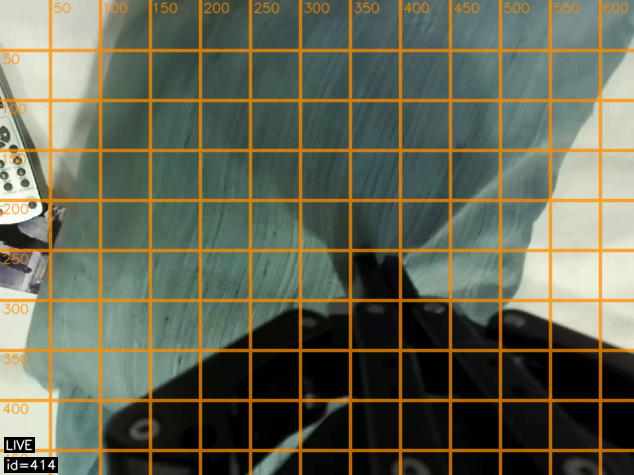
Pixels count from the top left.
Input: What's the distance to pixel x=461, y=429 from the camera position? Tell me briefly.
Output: Pixel x=461, y=429 is at a depth of 9 cm.
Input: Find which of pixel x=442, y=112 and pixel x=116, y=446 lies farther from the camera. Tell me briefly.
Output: Between pixel x=442, y=112 and pixel x=116, y=446, the more distant from the lens is pixel x=442, y=112.
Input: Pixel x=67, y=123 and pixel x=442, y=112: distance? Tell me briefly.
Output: Between pixel x=67, y=123 and pixel x=442, y=112, the distance is 39 cm.
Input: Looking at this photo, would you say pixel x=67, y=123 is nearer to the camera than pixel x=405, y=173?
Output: no
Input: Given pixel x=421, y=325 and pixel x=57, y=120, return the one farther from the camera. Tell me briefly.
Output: Of the pair pixel x=421, y=325 and pixel x=57, y=120, the one farther out is pixel x=57, y=120.
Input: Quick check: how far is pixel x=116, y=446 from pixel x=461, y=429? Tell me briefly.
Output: The distance of pixel x=116, y=446 from pixel x=461, y=429 is about 6 cm.
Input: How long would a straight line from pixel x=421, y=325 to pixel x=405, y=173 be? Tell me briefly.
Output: The 3D distance between pixel x=421, y=325 and pixel x=405, y=173 comes to 7 cm.
